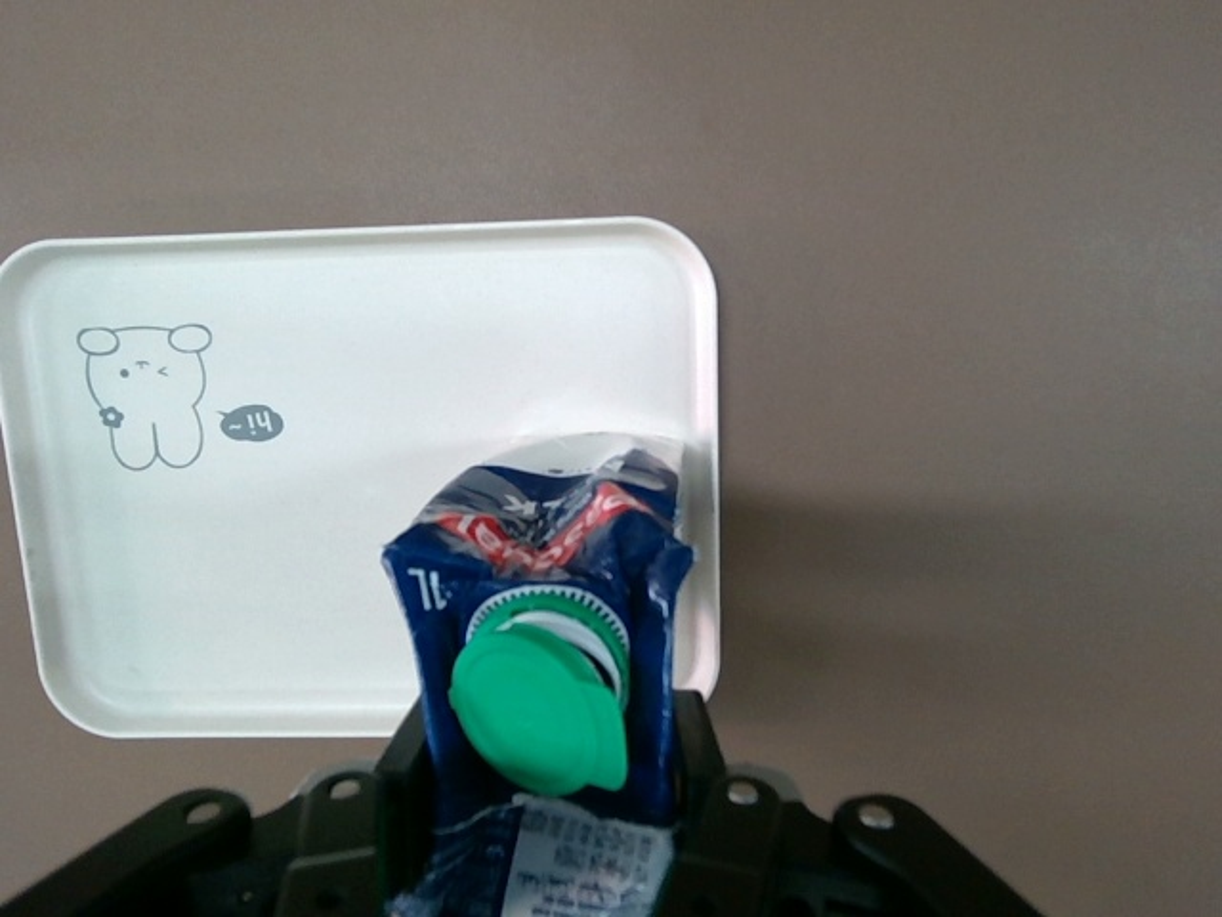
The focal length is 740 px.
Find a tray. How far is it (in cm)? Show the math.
Position in the image: (210, 497)
Edge pixels: (352, 229), (373, 735)
Apparent span = sqrt((373 - 352)**2 + (735 - 229)**2) = 506 px
Actual span ~ 22.4 cm
Depth = focal length * actual span / apparent span = 740 * 22.4 / 506 = 32.8 cm
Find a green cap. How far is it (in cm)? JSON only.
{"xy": [531, 702], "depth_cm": 12.1}
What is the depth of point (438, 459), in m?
0.321
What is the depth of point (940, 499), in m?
0.319
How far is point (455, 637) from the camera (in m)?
0.129
